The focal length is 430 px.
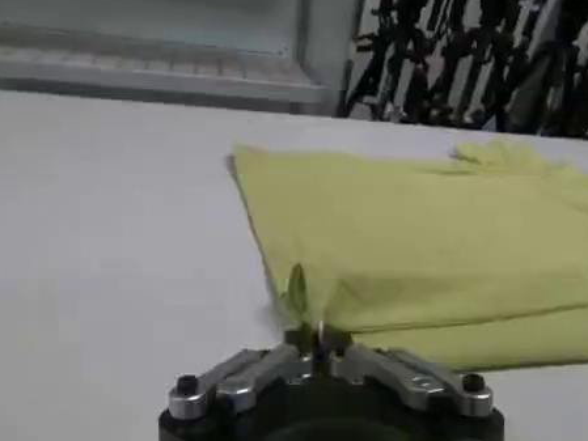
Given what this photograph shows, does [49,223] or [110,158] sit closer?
[49,223]

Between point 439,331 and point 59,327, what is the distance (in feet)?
0.674

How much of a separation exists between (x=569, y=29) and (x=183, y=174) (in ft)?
4.573

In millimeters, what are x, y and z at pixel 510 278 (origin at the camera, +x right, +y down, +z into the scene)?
(151, 41, 302)

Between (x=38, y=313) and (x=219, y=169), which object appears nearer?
(x=38, y=313)

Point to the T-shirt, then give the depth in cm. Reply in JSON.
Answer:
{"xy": [460, 249], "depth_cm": 33.2}

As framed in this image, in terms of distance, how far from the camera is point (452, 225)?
0.367m

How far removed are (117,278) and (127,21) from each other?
1.201 metres

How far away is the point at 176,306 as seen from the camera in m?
0.239

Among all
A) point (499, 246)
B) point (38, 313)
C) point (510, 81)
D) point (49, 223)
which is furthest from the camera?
point (510, 81)

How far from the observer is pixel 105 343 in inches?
8.22

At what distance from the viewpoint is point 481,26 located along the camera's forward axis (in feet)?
4.122

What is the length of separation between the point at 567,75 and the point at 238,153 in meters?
1.344

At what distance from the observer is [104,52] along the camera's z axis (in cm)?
104.5

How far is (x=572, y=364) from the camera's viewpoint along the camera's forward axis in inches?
9.79

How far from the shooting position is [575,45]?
4.270 ft

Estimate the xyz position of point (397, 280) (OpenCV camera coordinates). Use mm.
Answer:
(67, 39, 281)

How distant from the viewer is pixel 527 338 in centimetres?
25.2
